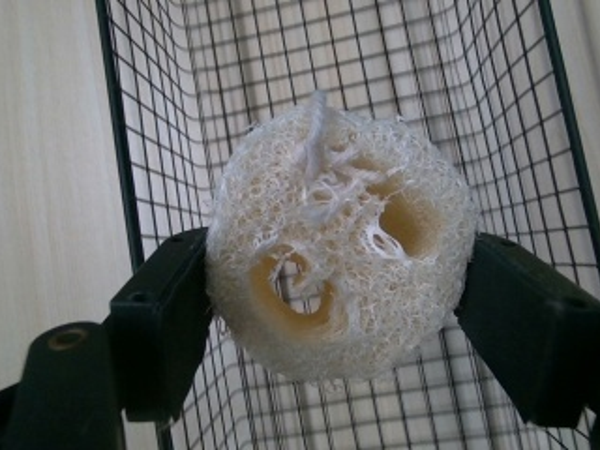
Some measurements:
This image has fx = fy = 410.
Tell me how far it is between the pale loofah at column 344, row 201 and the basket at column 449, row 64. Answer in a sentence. As the crow flies, the pale loofah at column 344, row 201 to the basket at column 449, row 64 is 161 mm.
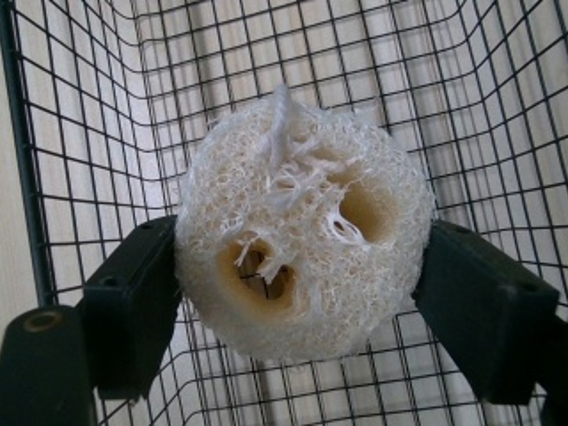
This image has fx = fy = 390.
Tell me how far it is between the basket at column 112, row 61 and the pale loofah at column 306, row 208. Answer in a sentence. As the crow flies, the basket at column 112, row 61 to the pale loofah at column 306, row 208 is 151 mm.
